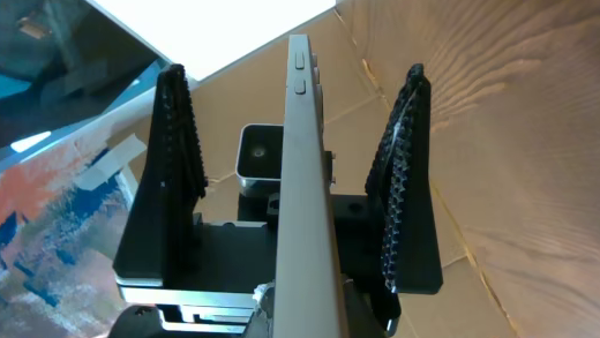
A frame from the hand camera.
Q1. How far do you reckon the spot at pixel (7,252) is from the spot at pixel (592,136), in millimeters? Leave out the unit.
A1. 1089

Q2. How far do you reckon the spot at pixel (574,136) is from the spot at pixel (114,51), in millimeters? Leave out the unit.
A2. 716

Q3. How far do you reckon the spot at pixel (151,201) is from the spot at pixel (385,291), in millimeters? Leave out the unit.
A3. 99

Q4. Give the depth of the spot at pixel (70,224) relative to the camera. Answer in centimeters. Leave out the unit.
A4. 84.7

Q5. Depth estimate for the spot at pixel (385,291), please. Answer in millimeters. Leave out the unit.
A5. 155

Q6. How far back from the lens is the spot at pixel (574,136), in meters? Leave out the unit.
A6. 0.288

